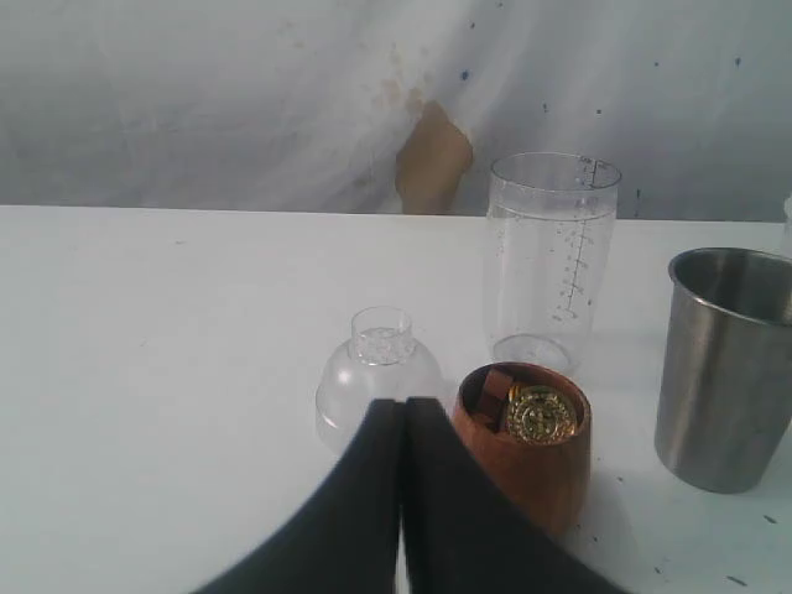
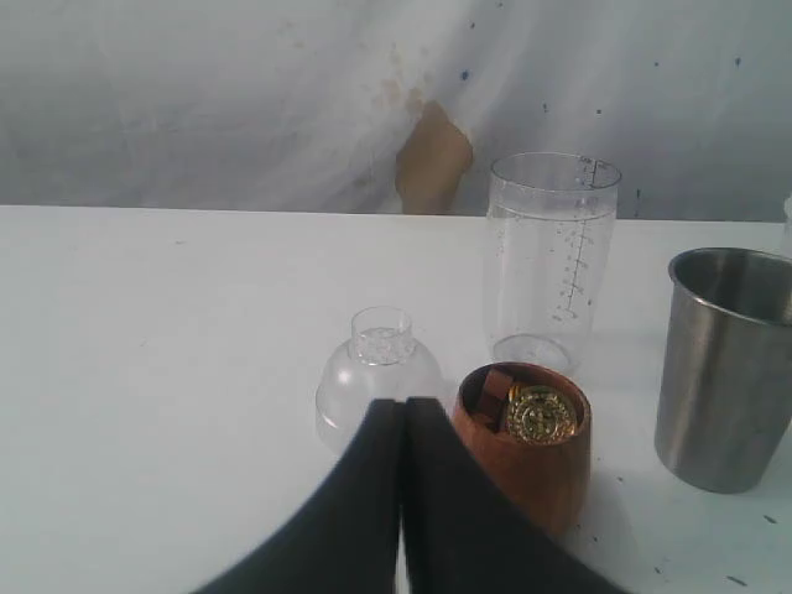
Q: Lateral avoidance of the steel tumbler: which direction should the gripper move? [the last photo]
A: Left
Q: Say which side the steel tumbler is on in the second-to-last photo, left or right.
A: Right
